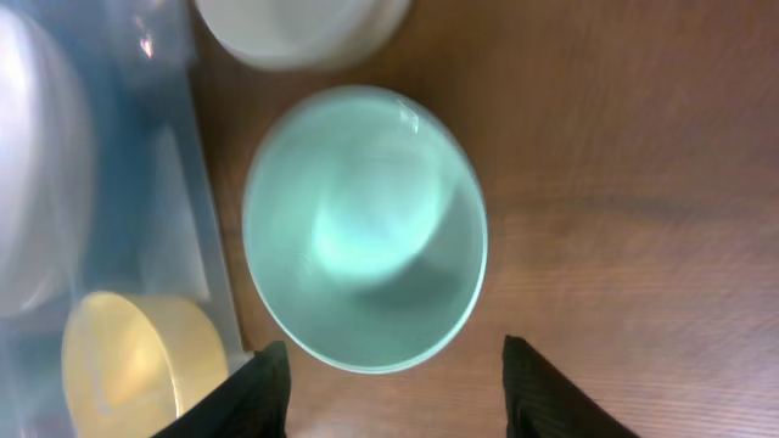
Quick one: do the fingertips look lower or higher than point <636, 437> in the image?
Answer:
higher
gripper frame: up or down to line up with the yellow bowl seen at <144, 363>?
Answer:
down
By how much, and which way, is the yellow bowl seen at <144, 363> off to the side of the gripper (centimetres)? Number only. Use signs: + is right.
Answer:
-15.8
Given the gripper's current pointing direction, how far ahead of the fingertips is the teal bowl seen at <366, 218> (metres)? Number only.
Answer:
0.126
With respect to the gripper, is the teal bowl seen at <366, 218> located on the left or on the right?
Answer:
left
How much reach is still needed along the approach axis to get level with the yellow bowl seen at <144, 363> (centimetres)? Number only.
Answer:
12.0
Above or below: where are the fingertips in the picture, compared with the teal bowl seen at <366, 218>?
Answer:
below
